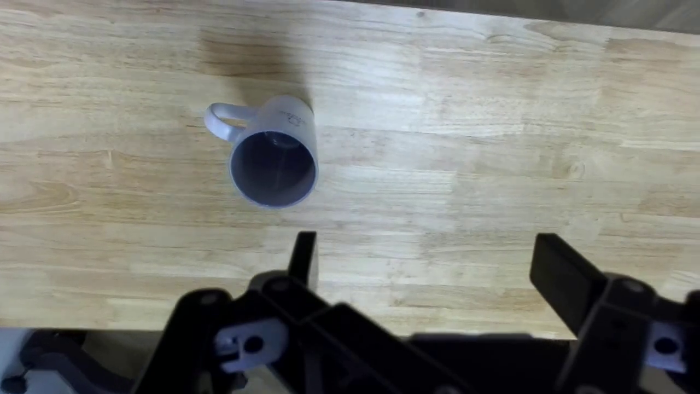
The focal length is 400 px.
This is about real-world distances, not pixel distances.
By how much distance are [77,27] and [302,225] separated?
0.340m

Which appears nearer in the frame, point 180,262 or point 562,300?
point 562,300

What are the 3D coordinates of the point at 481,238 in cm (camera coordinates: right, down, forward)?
(19.2, 5.8, 59.6)

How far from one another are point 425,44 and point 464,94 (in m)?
0.078

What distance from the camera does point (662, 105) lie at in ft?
1.632

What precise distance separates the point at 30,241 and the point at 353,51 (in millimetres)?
514

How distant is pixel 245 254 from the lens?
0.589 m

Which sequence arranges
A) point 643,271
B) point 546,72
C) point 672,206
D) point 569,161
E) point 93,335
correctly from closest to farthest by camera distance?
point 546,72 → point 569,161 → point 672,206 → point 643,271 → point 93,335

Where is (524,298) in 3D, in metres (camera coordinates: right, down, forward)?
(0.287, 0.166, 0.670)

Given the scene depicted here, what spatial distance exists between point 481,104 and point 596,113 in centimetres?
14.8

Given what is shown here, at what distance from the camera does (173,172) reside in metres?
0.514

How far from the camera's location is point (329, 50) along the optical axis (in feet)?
1.460

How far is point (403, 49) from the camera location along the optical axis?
1.469ft

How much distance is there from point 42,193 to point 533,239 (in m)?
0.681

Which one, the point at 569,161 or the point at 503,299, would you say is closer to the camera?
the point at 569,161

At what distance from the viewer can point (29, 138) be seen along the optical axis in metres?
0.482

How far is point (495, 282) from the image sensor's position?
0.645 m

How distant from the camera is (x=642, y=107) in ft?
1.630

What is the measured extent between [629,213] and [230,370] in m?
0.645

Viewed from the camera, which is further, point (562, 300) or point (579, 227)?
point (579, 227)

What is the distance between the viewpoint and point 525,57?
1.503ft

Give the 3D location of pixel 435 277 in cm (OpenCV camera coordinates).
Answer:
(13.1, 12.4, 63.3)

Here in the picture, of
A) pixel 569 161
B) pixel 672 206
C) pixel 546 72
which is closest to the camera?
pixel 546 72
